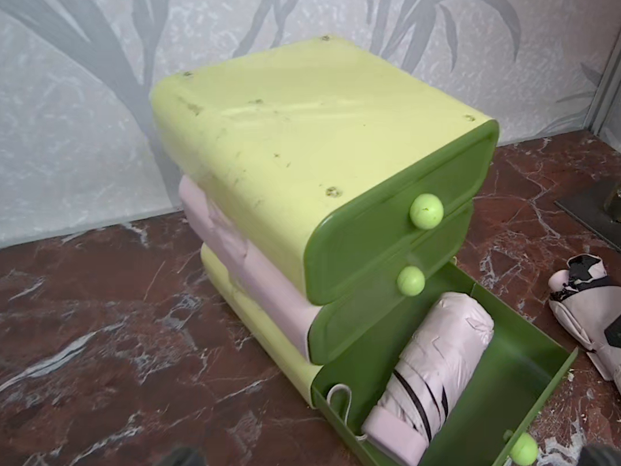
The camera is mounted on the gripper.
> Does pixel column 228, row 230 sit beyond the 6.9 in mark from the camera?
Yes.
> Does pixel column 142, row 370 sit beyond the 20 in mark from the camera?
No.
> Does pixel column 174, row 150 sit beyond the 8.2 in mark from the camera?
Yes.
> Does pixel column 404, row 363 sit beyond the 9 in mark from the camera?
Yes.
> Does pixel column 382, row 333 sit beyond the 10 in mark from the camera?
Yes.
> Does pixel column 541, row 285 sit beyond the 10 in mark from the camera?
Yes.
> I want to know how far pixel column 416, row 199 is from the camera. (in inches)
Roughly 10.2 in.
